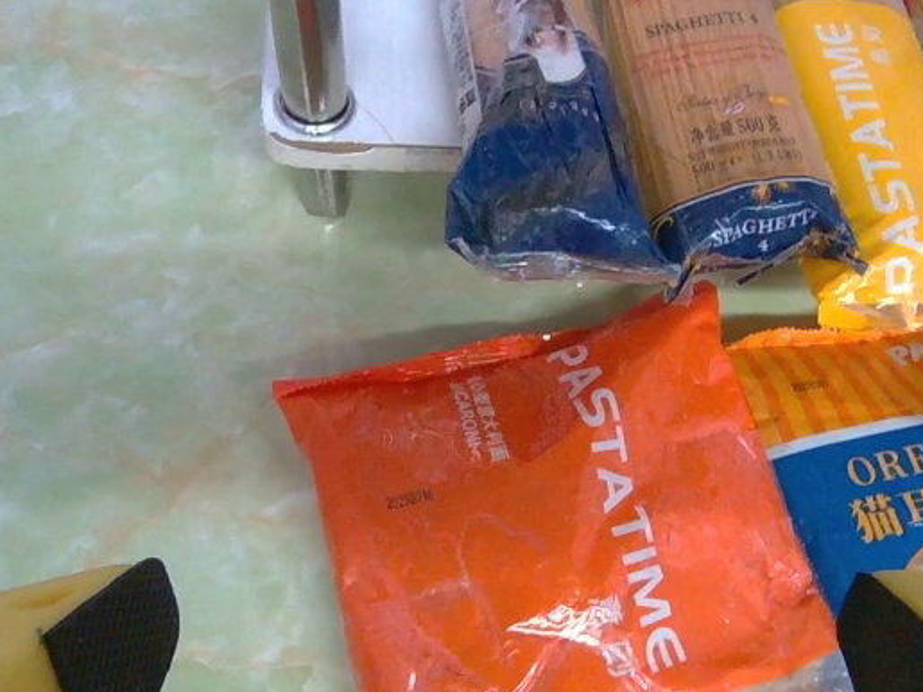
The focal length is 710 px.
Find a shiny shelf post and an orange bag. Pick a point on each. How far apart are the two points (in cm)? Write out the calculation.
Shiny shelf post: pixel (305, 20), depth ~ 22.9 cm
Orange bag: pixel (556, 540), depth ~ 23.4 cm
Difference in the image plane ~ 19.0 cm
Depth difference = 23.4 - 22.9 = 0.5 cm
Straight-line distance = sqrt(difference in the image plane**2 + depth difference**2) = sqrt(19.0**2 + 0.5**2) = 19.0 cm
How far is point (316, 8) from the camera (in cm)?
22.5
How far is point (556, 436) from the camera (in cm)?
25.0
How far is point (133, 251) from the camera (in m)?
0.306
